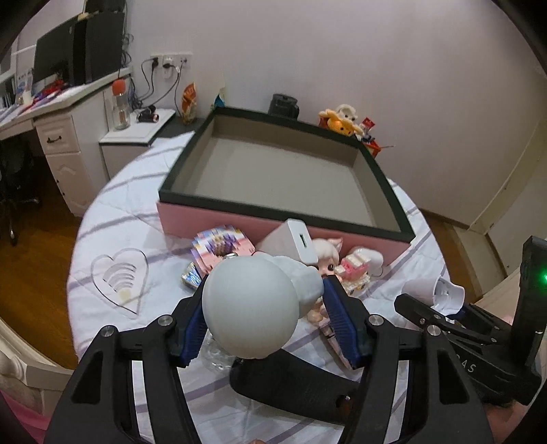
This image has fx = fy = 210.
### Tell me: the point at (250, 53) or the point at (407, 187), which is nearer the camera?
The point at (250, 53).

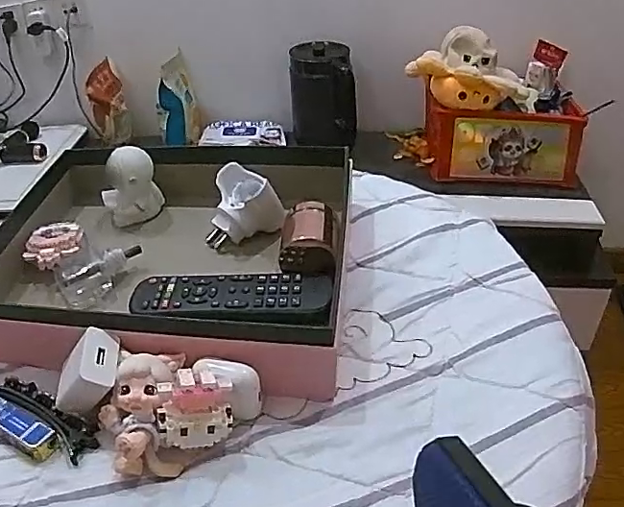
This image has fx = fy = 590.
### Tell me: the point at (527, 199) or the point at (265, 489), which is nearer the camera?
The point at (265, 489).

